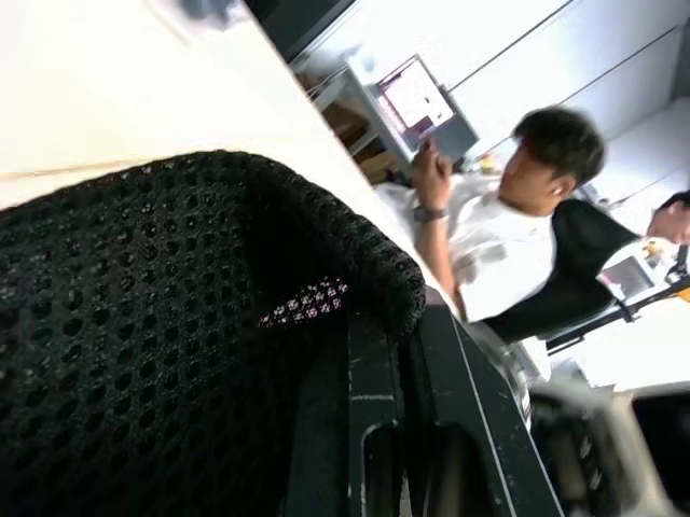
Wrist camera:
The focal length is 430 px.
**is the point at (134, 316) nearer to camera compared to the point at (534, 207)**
Yes

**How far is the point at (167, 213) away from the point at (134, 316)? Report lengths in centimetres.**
Approx. 2.2 cm

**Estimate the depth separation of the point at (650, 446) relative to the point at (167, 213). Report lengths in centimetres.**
Approx. 4.5 cm

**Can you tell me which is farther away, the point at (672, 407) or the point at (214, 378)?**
The point at (672, 407)

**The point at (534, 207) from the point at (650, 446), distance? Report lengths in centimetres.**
Approx. 91.3 cm

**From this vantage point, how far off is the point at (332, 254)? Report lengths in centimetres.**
Approx. 7.8 cm

